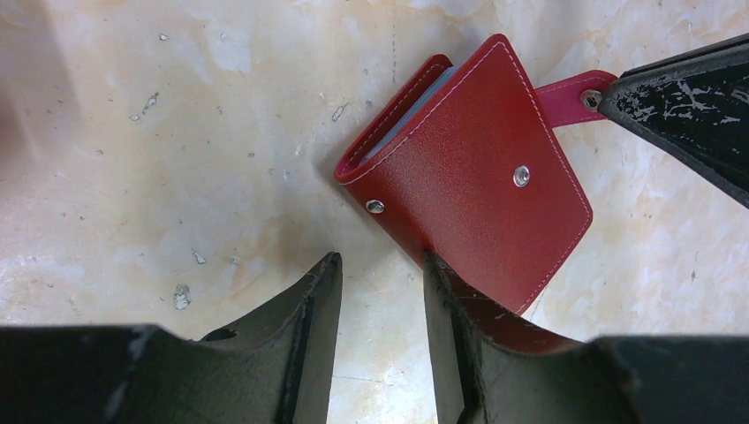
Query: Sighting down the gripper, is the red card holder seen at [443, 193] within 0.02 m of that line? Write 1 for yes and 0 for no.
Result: 0
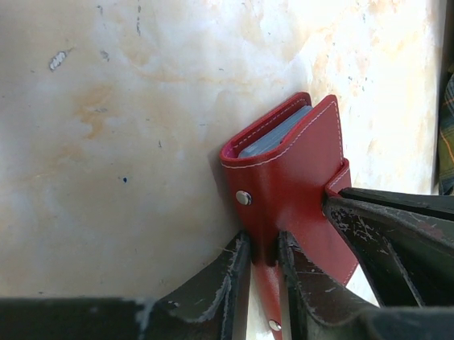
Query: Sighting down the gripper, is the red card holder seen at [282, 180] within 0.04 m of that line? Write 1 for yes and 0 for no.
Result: 1
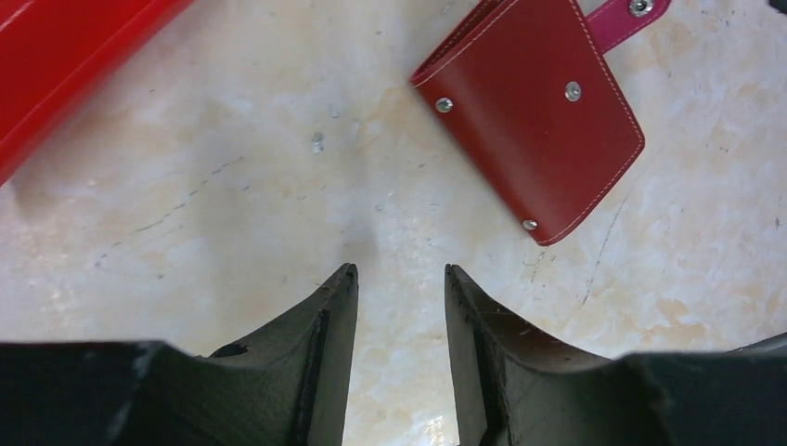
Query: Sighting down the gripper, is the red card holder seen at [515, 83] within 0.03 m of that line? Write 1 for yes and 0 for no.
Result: 0
